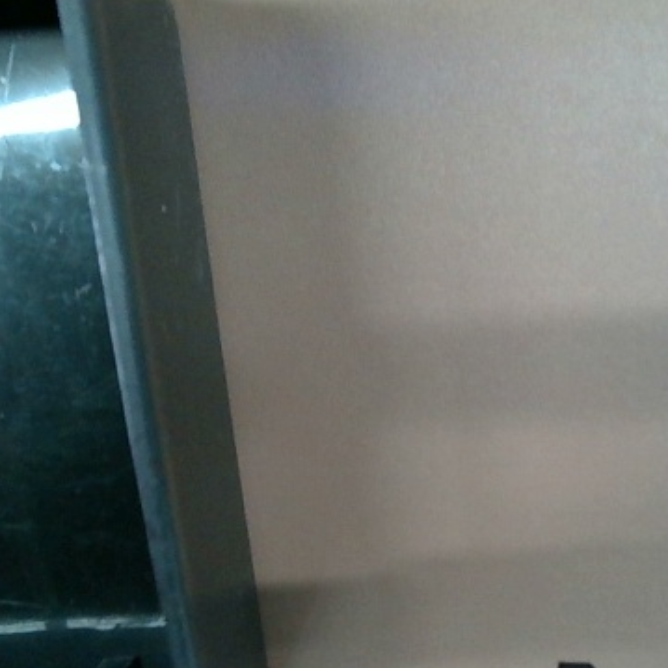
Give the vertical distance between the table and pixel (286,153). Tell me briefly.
Pixel (286,153) is 0.0 cm above the table.
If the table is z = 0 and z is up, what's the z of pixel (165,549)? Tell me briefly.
Measured up from the table, pixel (165,549) is at 9.7 cm.
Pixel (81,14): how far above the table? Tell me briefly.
Pixel (81,14) is 9.7 cm above the table.
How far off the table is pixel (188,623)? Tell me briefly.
Measured up from the table, pixel (188,623) is at 9.6 cm.
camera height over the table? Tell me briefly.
The lens's height over the table is 20.7 cm.
